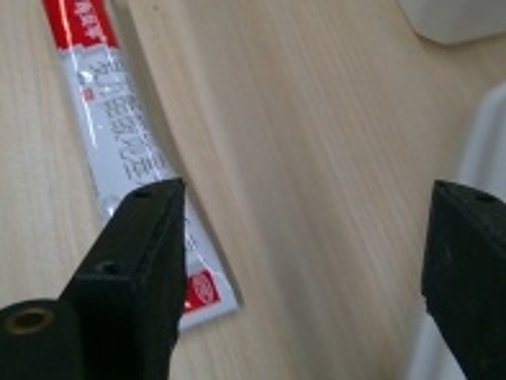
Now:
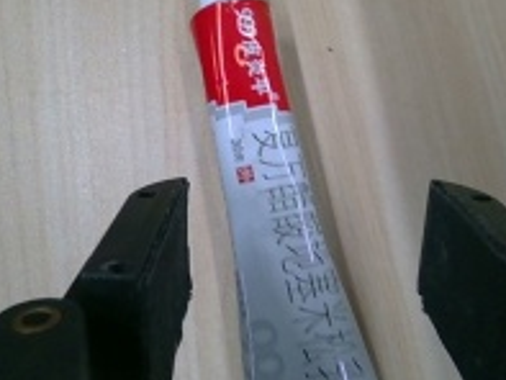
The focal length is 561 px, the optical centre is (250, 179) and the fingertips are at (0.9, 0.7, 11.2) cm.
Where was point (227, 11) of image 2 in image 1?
out of view
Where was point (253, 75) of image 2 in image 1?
[86, 25]
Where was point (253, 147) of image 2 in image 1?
[92, 77]
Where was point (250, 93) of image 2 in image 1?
[85, 38]
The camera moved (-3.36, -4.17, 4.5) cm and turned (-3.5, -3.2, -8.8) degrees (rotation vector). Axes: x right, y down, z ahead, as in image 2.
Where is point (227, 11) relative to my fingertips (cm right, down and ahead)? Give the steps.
Match in image 1: out of view, so can't triangulate
Depth by eye ≈ 13.4 cm
Right of the camera = (x - centre x) * depth / focal length = (227 - 250) * 13.4 / 561 = -0.5 cm
Down from the camera = (y - centre y) * depth / focal length = (11 - 179) * 13.4 / 561 = -4.0 cm
Offset = (right, down, depth) - fingertips = (-0.5, -4.0, 13.4) - (0.9, 0.7, 11.2) = (-1.4, -4.7, 2.2) cm
Between the fingers? no
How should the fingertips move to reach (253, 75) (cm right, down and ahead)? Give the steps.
Match in image 1: (86, 25)
Lens distortion: small
Corrected for the turn = (86, 25) rotated by (3.5, 3.2, 8.8) degrees = (145, -31)
Shift in x = 145 - 253 = -108 px
Pixels from centre = 145 - 250 = -105 px
Depth = (focal length * move right - pixels from centre * move ahead) / shift = (561 * (-3.36) - (-105) * 4.5) / (-108) = (-1884.96 - (-472.5)) / (-108) = -1412.46 / (-108) = 13.1 cm
Right of the camera = (x - centre x) * depth / focal length = (253 - 250) * 13.1 / 561 = 0.1 cm
Down from the camera = (y - centre y) * depth / focal length = (75 - 179) * 13.1 / 561 = -2.4 cm
Offset = (right, down, depth) - fingertips = (0.1, -2.4, 13.1) - (0.9, 0.7, 11.2) = (-0.8, -3.1, 1.9) cm
Between the fingers? no
